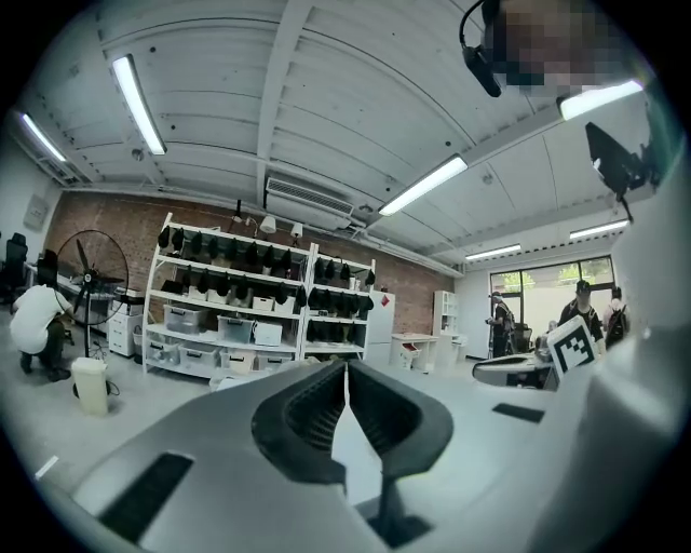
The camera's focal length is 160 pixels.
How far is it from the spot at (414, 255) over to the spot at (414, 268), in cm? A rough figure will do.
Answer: About 73 centimetres apart.
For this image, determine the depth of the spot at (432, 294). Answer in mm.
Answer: The camera is 4666 millimetres from the spot at (432, 294).
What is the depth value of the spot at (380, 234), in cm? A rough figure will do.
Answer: It's 392 centimetres away.
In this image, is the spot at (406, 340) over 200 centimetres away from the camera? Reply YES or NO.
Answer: YES
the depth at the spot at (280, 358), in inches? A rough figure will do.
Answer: Around 79 inches.
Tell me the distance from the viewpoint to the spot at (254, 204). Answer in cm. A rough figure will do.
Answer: It's roughly 261 centimetres from the lens.
